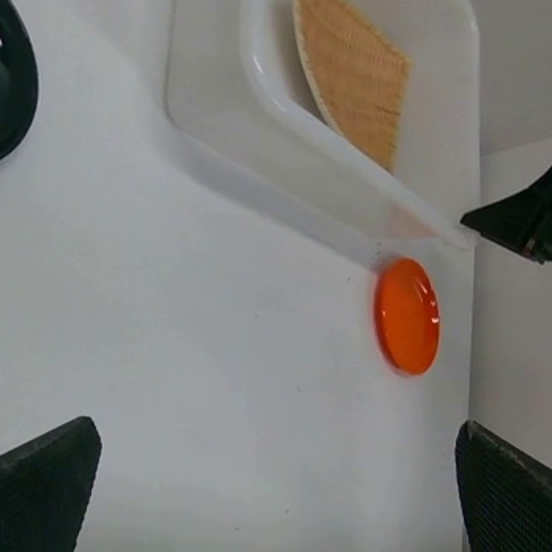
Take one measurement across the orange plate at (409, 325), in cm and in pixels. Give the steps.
Actual size ~ 14.7 cm
Edge pixels: (407, 259), (407, 372)
Size in pixels = 372 - 259 = 113 px
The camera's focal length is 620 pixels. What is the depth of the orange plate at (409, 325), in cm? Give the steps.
Distance from the camera = focal length * actual size / size in pixels = 620 * 14.7 / 113 = 80.7 cm
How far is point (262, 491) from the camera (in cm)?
56.9
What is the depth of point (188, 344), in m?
0.509
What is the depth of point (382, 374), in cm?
75.3
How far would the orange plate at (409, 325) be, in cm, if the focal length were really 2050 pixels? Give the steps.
Distance from the camera = focal length * actual size / size in pixels = 2050 * 14.7 / 113 = 266.7 cm
